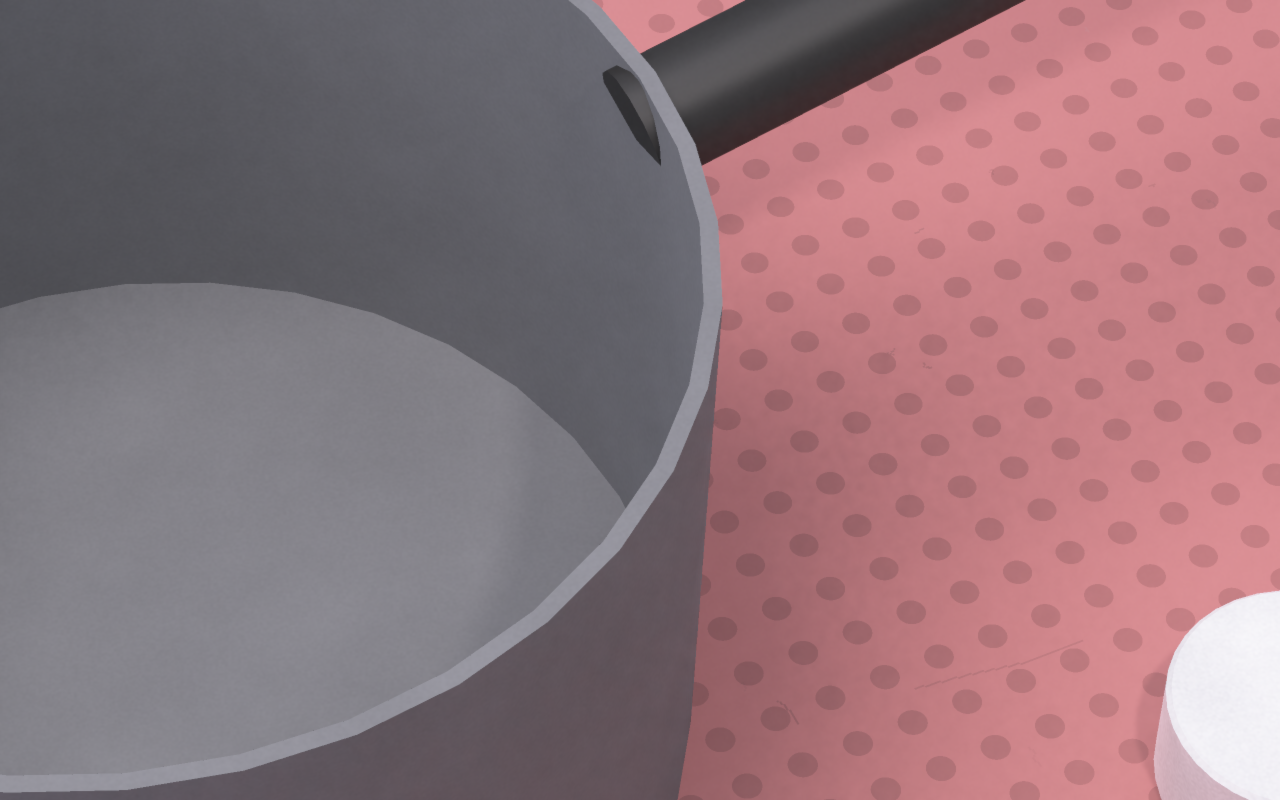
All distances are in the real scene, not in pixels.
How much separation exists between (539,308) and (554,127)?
5.0cm

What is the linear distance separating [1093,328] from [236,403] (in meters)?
0.164

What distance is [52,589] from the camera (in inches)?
32.14

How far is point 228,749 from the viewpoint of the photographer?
2.606ft

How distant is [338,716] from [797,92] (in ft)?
0.467

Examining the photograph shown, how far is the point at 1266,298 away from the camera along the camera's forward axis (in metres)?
0.868

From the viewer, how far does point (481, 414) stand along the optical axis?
843mm

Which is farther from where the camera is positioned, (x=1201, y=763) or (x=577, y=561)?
(x=577, y=561)

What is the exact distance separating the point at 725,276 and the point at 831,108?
50 mm

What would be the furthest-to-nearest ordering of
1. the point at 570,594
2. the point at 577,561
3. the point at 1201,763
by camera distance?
the point at 577,561 > the point at 1201,763 > the point at 570,594

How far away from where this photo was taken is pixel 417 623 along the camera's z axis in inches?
31.98

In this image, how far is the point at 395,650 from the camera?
808mm

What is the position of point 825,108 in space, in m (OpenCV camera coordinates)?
(0.037, -0.058, 0.899)

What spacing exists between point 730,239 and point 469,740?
216mm

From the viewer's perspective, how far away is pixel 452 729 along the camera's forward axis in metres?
0.676

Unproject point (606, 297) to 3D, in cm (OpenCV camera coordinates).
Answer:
(-0.6, -1.8, 79.8)

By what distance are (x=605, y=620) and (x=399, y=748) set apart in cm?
4.2

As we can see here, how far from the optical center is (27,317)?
85.7 centimetres

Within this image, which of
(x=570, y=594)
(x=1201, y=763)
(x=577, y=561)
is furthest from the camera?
(x=577, y=561)

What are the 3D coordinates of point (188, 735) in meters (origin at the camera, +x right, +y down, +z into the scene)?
(-0.080, 0.059, 0.796)

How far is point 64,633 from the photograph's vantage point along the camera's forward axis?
0.810m

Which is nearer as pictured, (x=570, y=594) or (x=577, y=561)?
(x=570, y=594)

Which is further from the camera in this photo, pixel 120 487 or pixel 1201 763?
pixel 120 487
